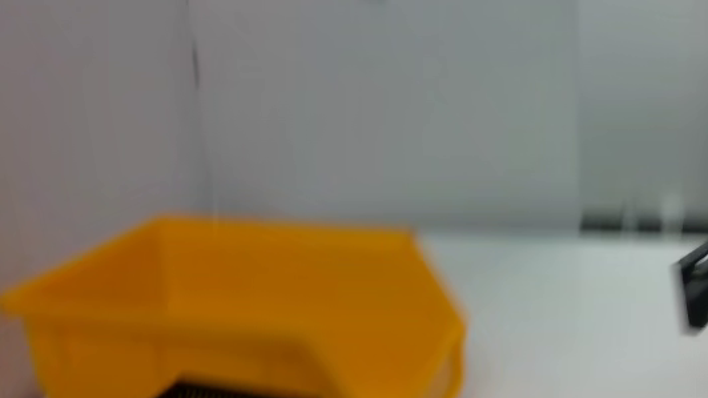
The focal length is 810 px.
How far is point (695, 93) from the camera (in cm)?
248.0
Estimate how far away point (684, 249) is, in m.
0.743
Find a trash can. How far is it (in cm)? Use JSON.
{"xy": [265, 329], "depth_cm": 37.1}
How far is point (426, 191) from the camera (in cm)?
85.1
